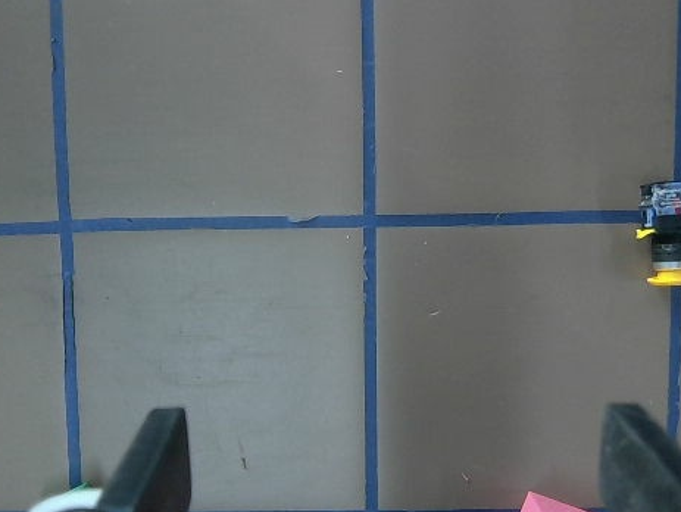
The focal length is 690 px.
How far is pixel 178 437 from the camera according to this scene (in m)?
0.136

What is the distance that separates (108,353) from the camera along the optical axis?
0.545m

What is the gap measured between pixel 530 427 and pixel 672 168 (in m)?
0.229

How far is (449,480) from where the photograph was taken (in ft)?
1.796

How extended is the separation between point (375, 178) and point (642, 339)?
0.796ft

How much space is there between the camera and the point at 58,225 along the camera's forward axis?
1.764 ft

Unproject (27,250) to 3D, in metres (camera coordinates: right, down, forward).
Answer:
(-0.245, -0.004, 0.540)

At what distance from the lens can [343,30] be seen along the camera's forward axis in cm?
52.2

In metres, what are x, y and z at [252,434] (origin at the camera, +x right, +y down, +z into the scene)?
(-0.070, 0.142, 0.548)

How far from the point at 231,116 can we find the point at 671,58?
0.337 m

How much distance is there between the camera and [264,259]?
1.761ft

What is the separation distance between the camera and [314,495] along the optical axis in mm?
551

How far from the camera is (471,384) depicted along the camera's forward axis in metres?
0.541

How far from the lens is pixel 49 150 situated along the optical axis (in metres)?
0.533

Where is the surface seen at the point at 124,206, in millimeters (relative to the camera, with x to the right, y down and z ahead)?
(-168, -38, 536)

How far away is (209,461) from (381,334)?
171 mm

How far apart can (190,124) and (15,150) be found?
13.8 cm

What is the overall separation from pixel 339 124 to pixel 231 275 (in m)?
0.144
